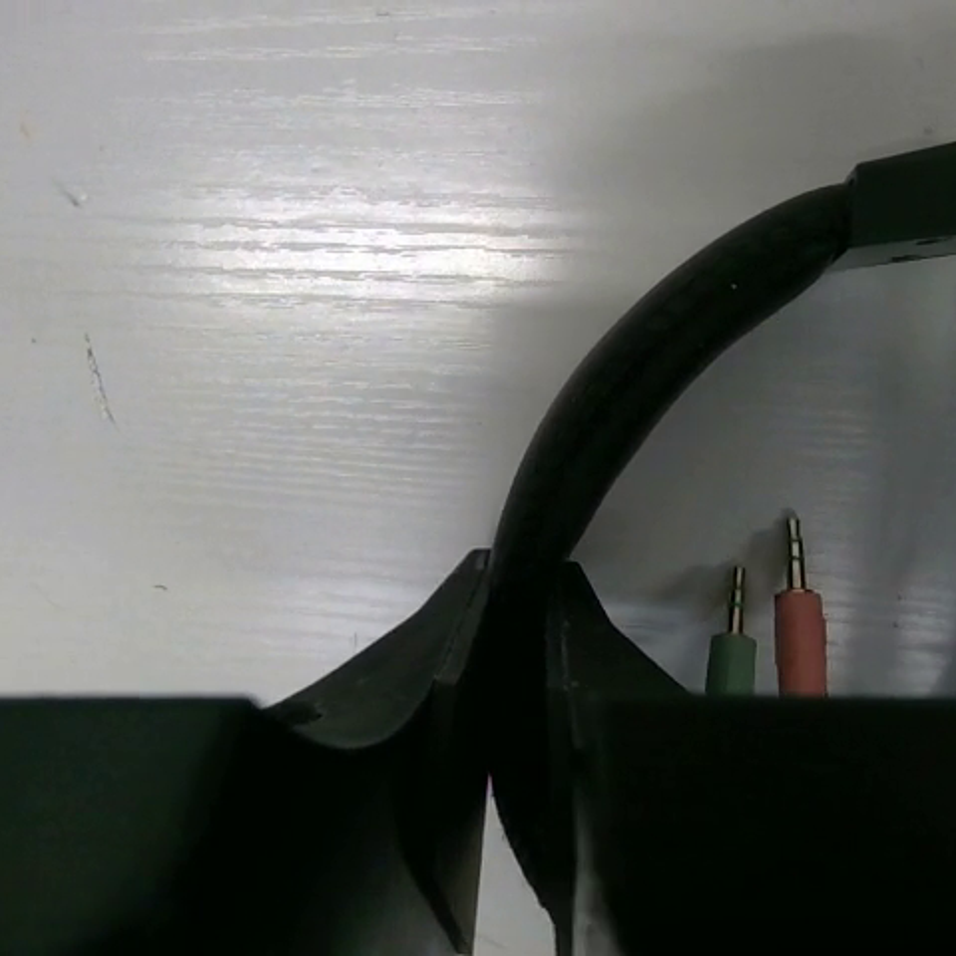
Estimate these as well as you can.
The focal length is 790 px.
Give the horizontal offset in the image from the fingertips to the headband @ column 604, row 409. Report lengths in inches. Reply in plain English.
Relative to the jaws, the side-to-side position of the headband @ column 604, row 409 is 0.5 in right.
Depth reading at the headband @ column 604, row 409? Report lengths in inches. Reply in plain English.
The depth of the headband @ column 604, row 409 is 4.3 in.
